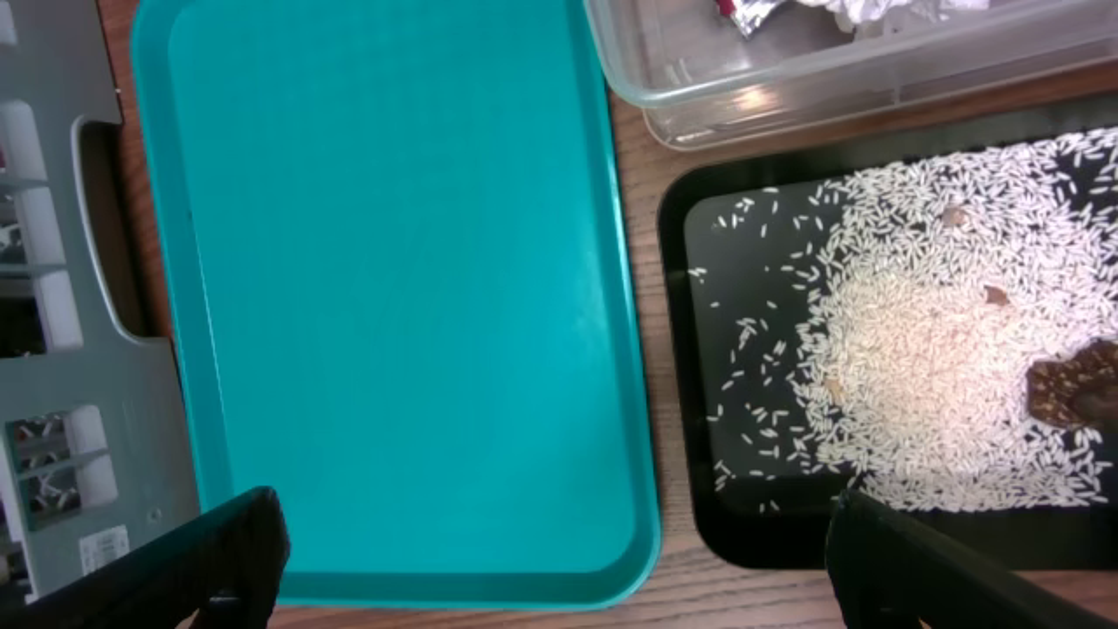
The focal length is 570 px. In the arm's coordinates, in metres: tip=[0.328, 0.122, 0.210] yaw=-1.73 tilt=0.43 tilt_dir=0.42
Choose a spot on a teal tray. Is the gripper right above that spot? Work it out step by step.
Teal tray: at (378, 131)
Where the gripper would land: (653, 351)
Gap right in the picture: about -0.166 m
Gap up in the picture: about 0.125 m
Picture right, in the arm's axes = (cos(yaw), sin(yaw)) = (cos(-1.73), sin(-1.73)) = (-0.159, -0.987)
Picture up, in the arm's axes = (-sin(yaw), cos(yaw)) = (0.987, -0.159)
Move = gap right * picture right + gap up * picture up = -0.166 * (-0.159, -0.987) + 0.125 * (0.987, -0.159) = (0.150, 0.144) m
New position = tip + move = (0.328, 0.122) + (0.150, 0.144) = (0.478, 0.266) m
Distance to move = sqrt(0.150^2 + 0.144^2) = 0.208 m
Lined up (within 0.02 m)? 0.208 >= 0.02, so no
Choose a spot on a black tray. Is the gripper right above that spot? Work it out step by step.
Black tray: at (1050, 539)
Where the gripper would land: (653, 351)
Gap right in the picture: about 0.184 m
Gap up in the picture: about -0.078 m
Picture right, in the arm's axes = (cos(yaw), sin(yaw)) = (cos(-1.73), sin(-1.73)) = (-0.159, -0.987)
Picture up, in the arm's axes = (-sin(yaw), cos(yaw)) = (0.987, -0.159)
Move = gap right * picture right + gap up * picture up = 0.184 * (-0.159, -0.987) + (-0.078) * (0.987, -0.159) = (-0.106, -0.169) m
New position = tip + move = (0.328, 0.122) + (-0.106, -0.169) = (0.222, -0.047) m
Distance to move = sqrt((-0.106)^2 + (-0.169)^2) = 0.199 m
Lined up (within 0.02 m)? 0.199 >= 0.02, so no
